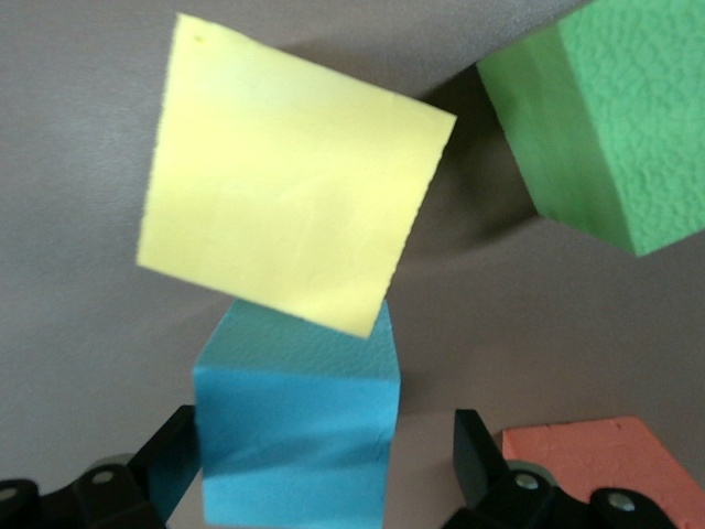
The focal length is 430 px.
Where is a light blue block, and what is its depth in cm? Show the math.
Pixel: (297, 397)
Edge pixels: (196, 413), (396, 417)
Size in the image = √((396 − 196)² + (417 − 413)²) = 200 px
Real size ≈ 5.8 cm
Depth = focal length × real size ÷ size in the image = 430 × 5.8 ÷ 200 = 12.5 cm
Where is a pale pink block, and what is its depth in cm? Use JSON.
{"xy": [588, 456], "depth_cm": 17.8}
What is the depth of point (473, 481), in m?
0.124
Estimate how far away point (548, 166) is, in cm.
13.3
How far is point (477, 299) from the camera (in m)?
0.176
